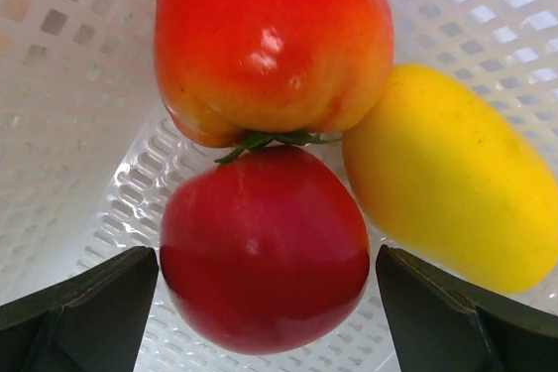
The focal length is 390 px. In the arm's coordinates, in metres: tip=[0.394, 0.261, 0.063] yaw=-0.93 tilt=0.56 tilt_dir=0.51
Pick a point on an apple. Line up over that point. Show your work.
Apple: at (274, 45)
Going straight down, the gripper lands at: (258, 250)
Error right in the image ≈ 0.002 m
Error up in the image ≈ 0.071 m
Image right, in the arm's axes = (cos(yaw), sin(yaw)) = (cos(-0.93), sin(-0.93)) = (0.598, -0.802)
Image up, in the arm's axes = (-sin(yaw), cos(yaw)) = (0.802, 0.598)
Move = error right × image right + error up × image up = 0.002 × (0.598, -0.802) + 0.071 × (0.802, 0.598) = (0.058, 0.041) m
Goal = tip + move = (0.394, 0.261) + (0.058, 0.041) = (0.452, 0.302) m
Distance to move = √(0.058² + 0.041²) = 0.071 m
Lined up before the move (within 0.02 m)? 0.071 ≥ 0.02, so no
